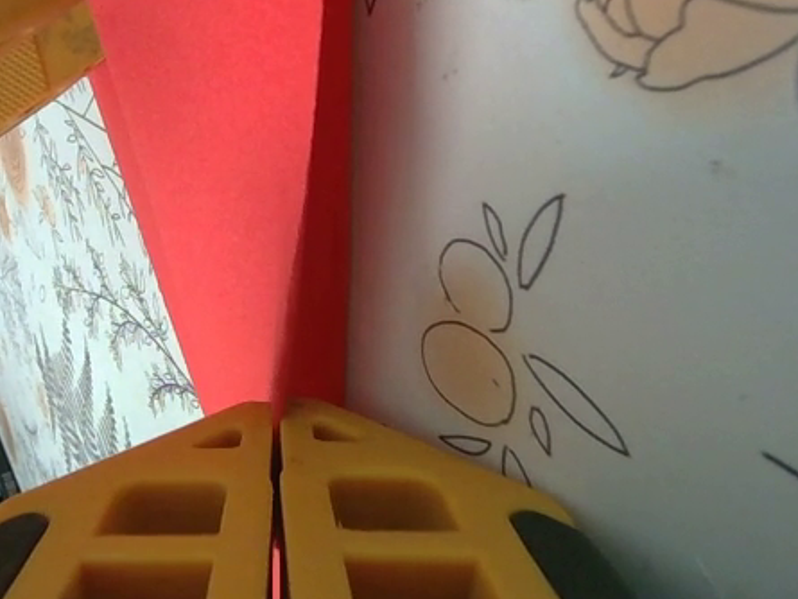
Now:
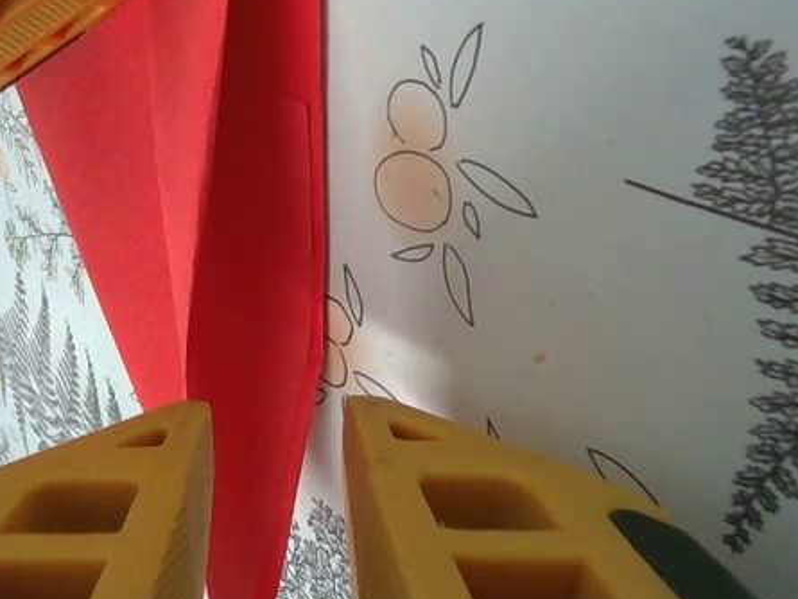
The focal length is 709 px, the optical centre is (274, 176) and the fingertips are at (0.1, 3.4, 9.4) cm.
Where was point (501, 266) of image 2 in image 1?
[579, 499]
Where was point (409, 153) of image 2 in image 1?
[464, 326]
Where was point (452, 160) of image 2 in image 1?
[518, 351]
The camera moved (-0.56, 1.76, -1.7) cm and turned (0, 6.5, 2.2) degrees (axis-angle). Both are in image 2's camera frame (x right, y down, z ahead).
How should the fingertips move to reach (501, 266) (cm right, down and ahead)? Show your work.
Match in image 1: (579, 499)
Lens distortion: small
Without the rotation = (579, 499) rotated by (0, -6.5, -2.2) degrees = (499, 476)
Parallax in y = 476 - 266 = 210 px
Pixels from centre = 476 - 176 = 300 px
Depth = (focal length * move down - pixels from centre * move ahead) / parallax = (709 * 1.76 - 300 * (-1.7)) / 210 = (1247.84 - (-510)) / 210 = 1757.84 / 210 = 8.4 cm
Right of the camera = (x - centre x) * depth / focal length = (501 - 274) * 8.4 / 709 = 2.7 cm
Down from the camera = (y - centre y) * depth / focal length = (266 - 176) * 8.4 / 709 = 1.1 cm
Offset = (right, down, depth) - fingertips = (2.7, 1.1, 8.4) - (0.1, 3.4, 9.4) = (2.6, -2.3, -1.0) cm
Between the fingers? no
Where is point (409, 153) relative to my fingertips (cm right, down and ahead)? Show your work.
Match in image 1: (464, 326)
Lens distortion: small
Without the rotation = (464, 326) rotated by (0, -6.5, -2.2) degrees = (385, 317)
Parallax in y = 317 - 153 = 164 px
Pixels from centre = 317 - 176 = 141 px
Depth = (focal length * move down - pixels from centre * move ahead) / parallax = (709 * 1.76 - 141 * (-1.7)) / 164 = (1247.84 - (-239.7)) / 164 = 1487.54 / 164 = 9.1 cm
Right of the camera = (x - centre x) * depth / focal length = (409 - 274) * 9.1 / 709 = 1.7 cm
Down from the camera = (y - centre y) * depth / focal length = (153 - 176) * 9.1 / 709 = -0.3 cm
Offset = (right, down, depth) - fingertips = (1.7, -0.3, 9.1) - (0.1, 3.4, 9.4) = (1.6, -3.7, -0.3) cm
Between the fingers? no
